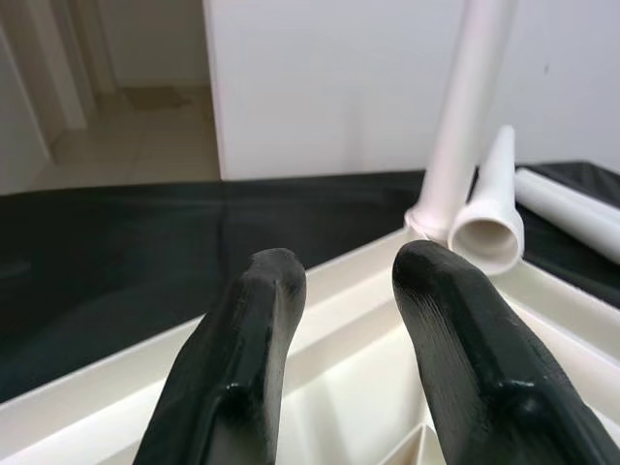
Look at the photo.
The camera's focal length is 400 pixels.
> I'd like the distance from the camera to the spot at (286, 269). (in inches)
That's 3.5 inches.
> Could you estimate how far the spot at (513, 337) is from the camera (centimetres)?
About 6.1 centimetres.
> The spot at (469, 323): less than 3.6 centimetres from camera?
Nope.
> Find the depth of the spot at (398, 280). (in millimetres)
I'd estimate 97 millimetres.
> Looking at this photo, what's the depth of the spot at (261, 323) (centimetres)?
Roughly 6.6 centimetres.
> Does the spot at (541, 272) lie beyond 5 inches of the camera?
Yep.
